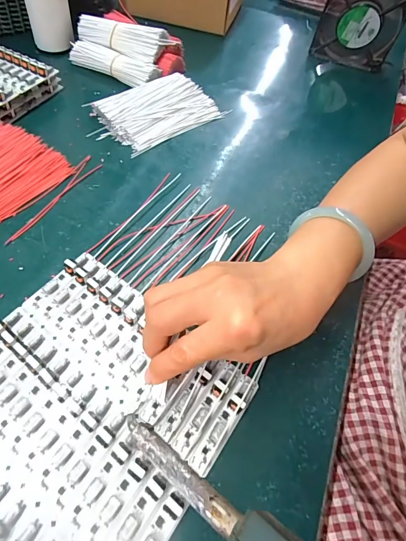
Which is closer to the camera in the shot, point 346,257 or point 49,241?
point 346,257

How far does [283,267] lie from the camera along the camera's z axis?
9.93 inches

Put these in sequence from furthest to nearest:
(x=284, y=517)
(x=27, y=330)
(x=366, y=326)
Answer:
(x=366, y=326) > (x=27, y=330) > (x=284, y=517)

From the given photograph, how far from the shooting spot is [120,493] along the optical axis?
23.3 cm

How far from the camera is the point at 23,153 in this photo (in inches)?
13.93

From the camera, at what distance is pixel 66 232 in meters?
0.329

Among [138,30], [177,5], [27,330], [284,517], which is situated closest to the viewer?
[284,517]

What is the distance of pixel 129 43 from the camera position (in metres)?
0.458

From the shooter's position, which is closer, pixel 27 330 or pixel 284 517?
pixel 284 517

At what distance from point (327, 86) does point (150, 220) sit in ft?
1.501

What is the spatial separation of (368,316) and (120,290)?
261 mm

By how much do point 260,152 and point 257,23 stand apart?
0.388 m

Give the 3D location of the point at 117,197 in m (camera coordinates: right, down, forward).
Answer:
(-0.096, -0.083, 0.361)

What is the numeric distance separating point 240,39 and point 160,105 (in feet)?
0.946

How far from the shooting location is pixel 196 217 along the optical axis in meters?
0.358

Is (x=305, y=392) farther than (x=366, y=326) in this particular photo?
No

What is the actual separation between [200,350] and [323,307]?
9.8 centimetres

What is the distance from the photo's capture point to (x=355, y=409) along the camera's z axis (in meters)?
0.326

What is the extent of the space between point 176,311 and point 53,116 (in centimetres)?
34.4

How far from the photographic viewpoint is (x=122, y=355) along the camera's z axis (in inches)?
10.72

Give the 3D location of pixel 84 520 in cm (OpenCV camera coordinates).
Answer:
(-7.4, 15.2, 22.3)

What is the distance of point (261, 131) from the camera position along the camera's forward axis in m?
0.447

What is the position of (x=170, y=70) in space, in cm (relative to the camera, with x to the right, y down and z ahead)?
(-5.0, -30.6, 47.6)
